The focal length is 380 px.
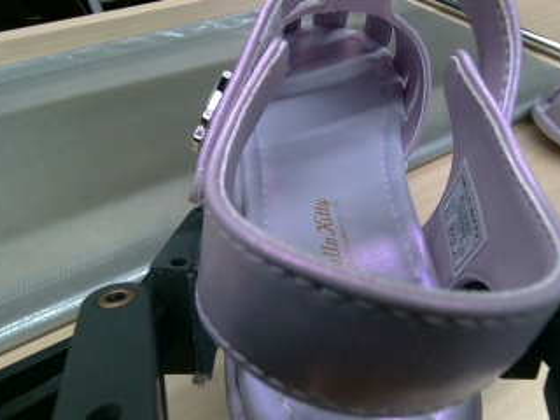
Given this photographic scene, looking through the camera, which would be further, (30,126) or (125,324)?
(30,126)

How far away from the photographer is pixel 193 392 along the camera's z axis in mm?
142

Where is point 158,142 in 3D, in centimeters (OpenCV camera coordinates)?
(-7.7, -4.3, 24.6)

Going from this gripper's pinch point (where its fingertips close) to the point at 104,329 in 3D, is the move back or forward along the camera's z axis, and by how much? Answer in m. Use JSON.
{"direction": "back", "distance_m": 0.048}

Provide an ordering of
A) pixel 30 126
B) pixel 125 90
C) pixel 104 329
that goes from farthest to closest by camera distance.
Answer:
pixel 125 90, pixel 30 126, pixel 104 329

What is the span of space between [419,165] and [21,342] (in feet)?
0.698

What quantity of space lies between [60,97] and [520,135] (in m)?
0.329

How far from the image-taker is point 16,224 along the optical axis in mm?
204

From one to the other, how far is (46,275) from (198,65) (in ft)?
0.687

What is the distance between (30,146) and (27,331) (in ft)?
0.469

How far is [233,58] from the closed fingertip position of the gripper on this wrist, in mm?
261

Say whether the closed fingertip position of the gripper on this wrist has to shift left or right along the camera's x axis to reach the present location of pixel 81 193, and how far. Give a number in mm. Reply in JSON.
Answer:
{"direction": "left", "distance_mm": 128}

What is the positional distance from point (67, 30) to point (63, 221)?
28.1cm

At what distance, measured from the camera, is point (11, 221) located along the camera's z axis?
0.206 meters

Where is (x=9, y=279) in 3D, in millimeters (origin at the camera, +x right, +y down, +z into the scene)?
(-124, 32, 181)

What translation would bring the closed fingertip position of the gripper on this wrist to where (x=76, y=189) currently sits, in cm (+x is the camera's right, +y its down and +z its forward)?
(-13.2, -1.8, 10.8)

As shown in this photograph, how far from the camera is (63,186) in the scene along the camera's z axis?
0.223 m

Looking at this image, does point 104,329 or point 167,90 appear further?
point 167,90

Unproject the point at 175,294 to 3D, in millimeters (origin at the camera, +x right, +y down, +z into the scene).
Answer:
(-20, 17, 75)

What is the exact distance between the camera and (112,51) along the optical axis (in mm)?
345

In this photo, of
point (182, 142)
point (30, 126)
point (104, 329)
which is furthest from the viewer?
point (30, 126)

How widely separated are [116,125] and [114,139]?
1.7 cm

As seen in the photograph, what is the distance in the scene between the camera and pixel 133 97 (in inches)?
11.38

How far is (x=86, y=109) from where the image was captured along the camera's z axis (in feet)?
0.920

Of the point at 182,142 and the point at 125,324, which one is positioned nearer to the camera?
the point at 125,324

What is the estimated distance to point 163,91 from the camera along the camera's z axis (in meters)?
0.292

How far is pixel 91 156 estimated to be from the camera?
0.789ft
